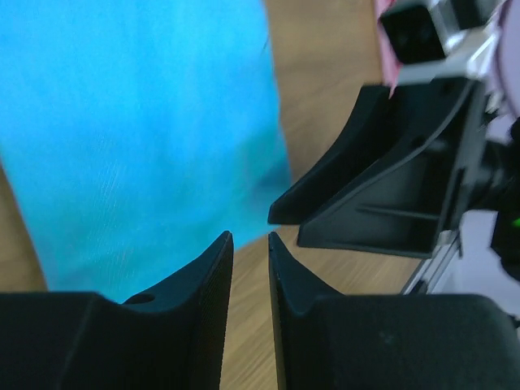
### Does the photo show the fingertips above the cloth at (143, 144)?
nope

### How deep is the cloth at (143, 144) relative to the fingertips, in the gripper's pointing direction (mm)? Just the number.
59

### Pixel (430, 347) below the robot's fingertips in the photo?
yep

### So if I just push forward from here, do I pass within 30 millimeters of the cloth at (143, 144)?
nope

